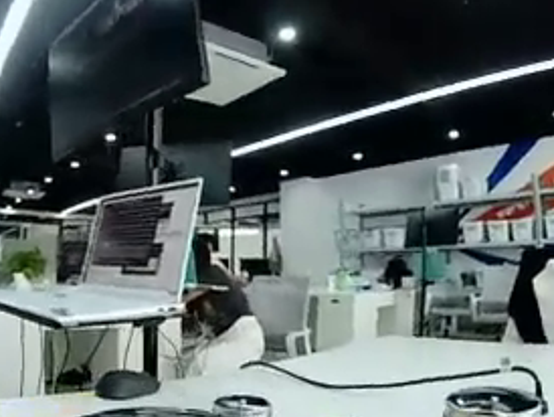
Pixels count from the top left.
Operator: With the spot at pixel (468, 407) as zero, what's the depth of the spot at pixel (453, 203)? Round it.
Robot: Roughly 16 feet farther from the camera.
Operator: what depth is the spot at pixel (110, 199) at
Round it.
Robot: Depth: 3 feet.
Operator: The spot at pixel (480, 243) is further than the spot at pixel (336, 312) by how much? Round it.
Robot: Just about 4 feet.
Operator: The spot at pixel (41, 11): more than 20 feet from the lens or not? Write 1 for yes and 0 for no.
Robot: 0
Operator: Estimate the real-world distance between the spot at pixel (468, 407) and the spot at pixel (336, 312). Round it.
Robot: About 11 feet apart.
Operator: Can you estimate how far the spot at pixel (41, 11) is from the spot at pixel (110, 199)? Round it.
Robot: Just about 9 feet.
